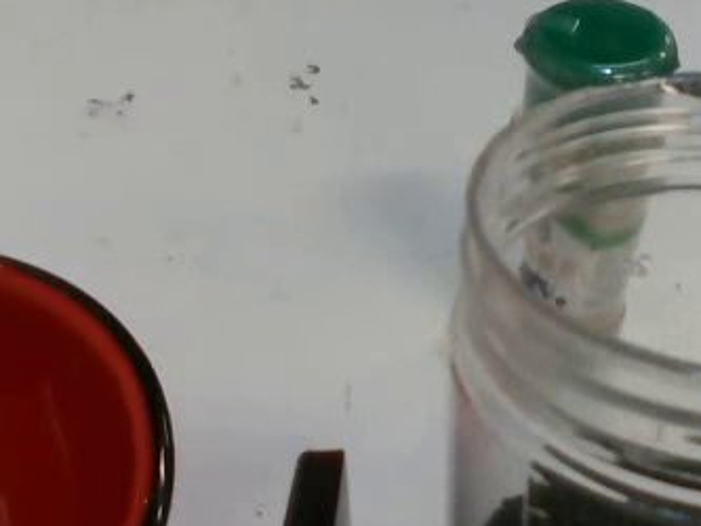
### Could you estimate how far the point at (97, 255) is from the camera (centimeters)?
40.6 cm

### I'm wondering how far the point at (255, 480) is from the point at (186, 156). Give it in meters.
0.143 m

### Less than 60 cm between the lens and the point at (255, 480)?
yes

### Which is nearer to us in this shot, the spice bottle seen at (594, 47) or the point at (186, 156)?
the spice bottle seen at (594, 47)

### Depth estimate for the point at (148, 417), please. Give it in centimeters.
27.5 cm

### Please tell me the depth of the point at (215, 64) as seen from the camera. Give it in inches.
19.0 in

